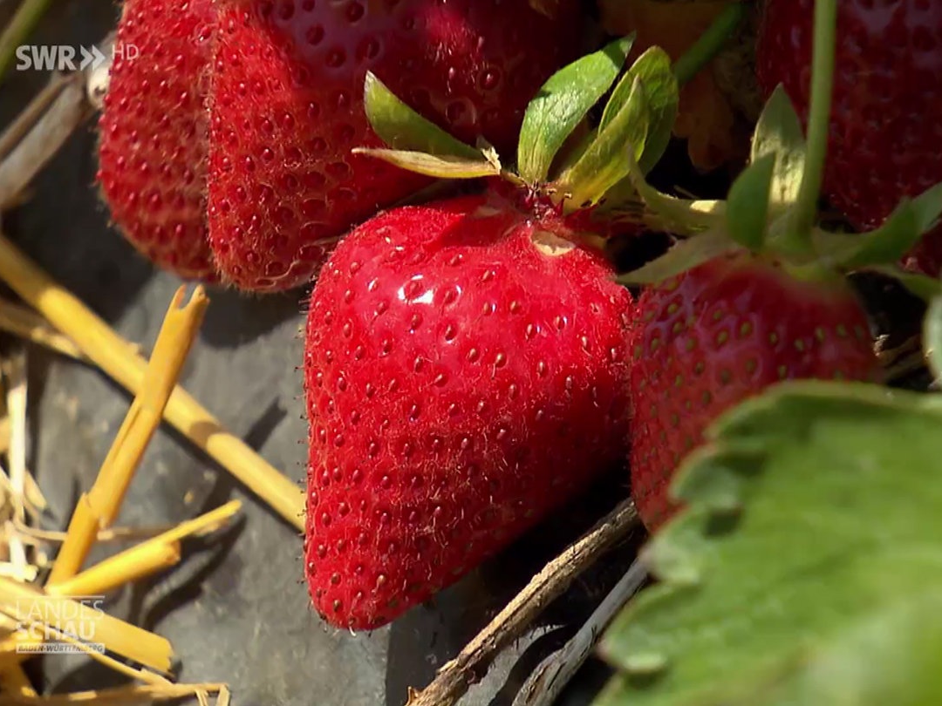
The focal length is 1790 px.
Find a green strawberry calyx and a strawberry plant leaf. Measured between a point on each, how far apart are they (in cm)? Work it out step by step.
Green strawberry calyx: at (549, 131), depth ≈ 16.6 cm
Strawberry plant leaf: at (565, 107), depth ≈ 16.6 cm
Offset across the image ≈ 0.3 cm
Depth offset = 16.6 - 16.6 = 0.0 cm
Distance = √(offset across the image² + depth offset²) = √(0.3² + 0.0²) = 0.3 cm
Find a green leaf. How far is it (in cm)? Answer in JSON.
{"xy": [434, 164], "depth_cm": 16.8}
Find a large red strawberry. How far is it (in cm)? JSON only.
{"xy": [471, 347], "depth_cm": 16.5}
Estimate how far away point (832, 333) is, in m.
0.15
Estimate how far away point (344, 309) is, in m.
0.17
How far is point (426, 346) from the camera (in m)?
0.17
